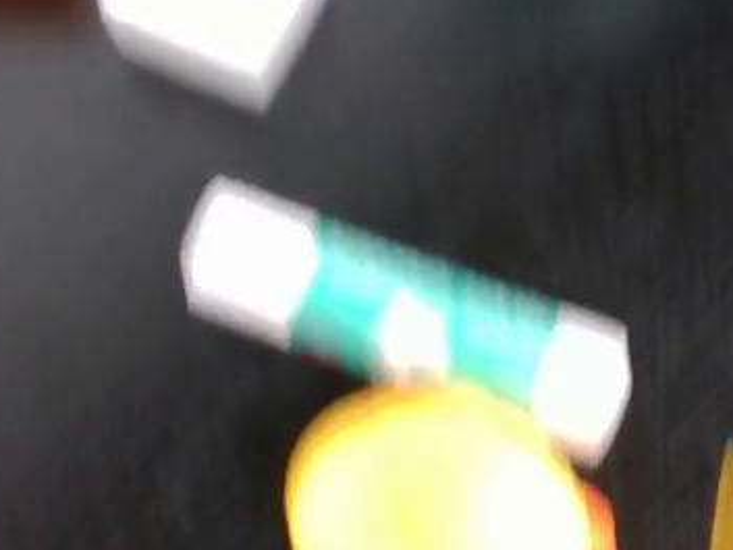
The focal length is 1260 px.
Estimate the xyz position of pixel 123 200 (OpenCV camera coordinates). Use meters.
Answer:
(-0.047, -0.014, 0.241)

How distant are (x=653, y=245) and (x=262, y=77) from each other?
80mm

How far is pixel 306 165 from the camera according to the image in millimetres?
242

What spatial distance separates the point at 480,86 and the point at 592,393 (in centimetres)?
6.9

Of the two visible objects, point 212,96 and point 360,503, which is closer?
point 360,503

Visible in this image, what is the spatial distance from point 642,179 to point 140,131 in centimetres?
9.8

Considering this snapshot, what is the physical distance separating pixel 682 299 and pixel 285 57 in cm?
8.9

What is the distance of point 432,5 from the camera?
0.252 metres

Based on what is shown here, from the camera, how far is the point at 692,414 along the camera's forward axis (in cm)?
23.1

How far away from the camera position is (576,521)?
189mm

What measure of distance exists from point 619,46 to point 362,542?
0.366ft

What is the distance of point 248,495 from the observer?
22.6cm

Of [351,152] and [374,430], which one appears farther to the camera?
[351,152]

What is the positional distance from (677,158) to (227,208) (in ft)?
0.289

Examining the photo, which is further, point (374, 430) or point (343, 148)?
point (343, 148)

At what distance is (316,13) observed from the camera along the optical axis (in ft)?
0.824

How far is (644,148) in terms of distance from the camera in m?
0.244

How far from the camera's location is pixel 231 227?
221mm

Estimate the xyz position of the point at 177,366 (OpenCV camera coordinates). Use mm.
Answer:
(-35, 17, 232)

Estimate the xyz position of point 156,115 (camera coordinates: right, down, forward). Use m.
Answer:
(-0.041, -0.031, 0.246)

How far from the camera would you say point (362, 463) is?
0.205m
